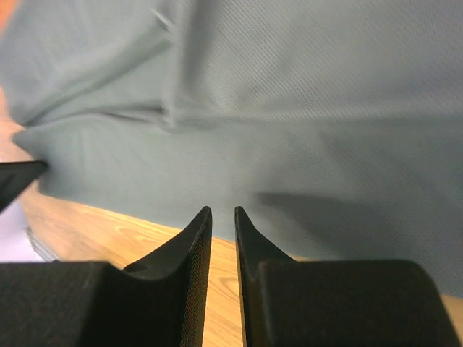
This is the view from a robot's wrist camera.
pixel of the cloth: (289, 144)
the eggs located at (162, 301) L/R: not in the image
